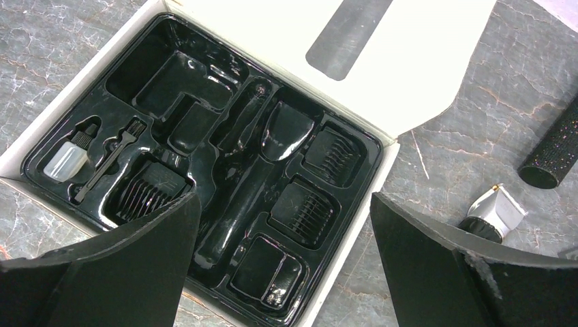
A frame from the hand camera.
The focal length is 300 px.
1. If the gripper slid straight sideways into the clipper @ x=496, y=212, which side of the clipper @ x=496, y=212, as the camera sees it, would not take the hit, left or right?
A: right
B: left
A
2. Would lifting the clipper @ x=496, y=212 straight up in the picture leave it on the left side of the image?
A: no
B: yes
A
